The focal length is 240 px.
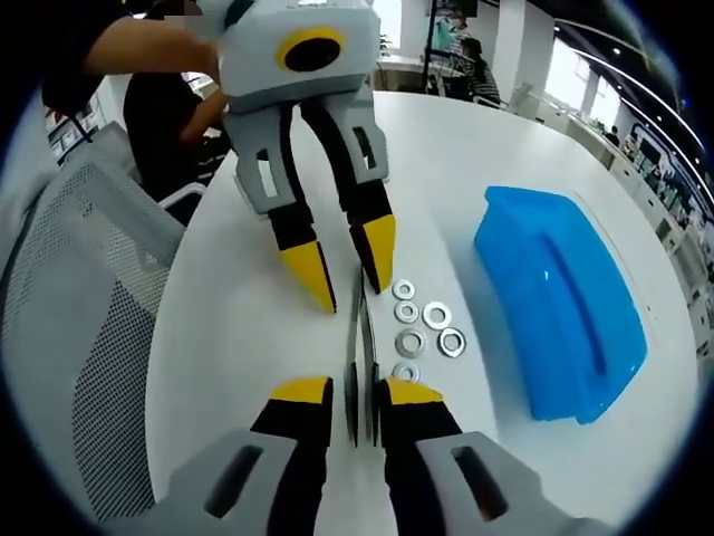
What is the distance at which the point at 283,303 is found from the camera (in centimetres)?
15.0

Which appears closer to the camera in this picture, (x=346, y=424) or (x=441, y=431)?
(x=441, y=431)

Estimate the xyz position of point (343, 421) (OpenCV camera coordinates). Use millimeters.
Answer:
(-8, 80, 109)

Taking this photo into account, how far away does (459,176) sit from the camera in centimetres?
24.0

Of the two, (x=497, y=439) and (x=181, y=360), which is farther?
(x=181, y=360)

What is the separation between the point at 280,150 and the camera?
106 millimetres

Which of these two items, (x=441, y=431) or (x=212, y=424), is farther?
(x=212, y=424)

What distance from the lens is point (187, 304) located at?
146mm

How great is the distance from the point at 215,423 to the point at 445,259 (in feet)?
0.642

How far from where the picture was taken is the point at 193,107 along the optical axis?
377 mm

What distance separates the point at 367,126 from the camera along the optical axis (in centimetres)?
11.7

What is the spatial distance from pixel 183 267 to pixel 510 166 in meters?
0.423

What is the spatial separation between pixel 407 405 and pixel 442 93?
2371mm

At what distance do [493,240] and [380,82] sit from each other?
9.979 feet

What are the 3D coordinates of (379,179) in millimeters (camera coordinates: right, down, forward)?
(12, -53, 127)

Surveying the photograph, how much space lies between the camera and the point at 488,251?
0.160 metres

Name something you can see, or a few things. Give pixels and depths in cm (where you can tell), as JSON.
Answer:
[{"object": "white worktop", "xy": [240, 336], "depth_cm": 13.5}, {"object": "mesh chair", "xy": [88, 292]}, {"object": "blue container", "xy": [557, 303], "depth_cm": 9.4}, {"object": "tweezers", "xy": [362, 329], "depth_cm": 14.0}]

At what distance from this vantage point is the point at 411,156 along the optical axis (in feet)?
0.860
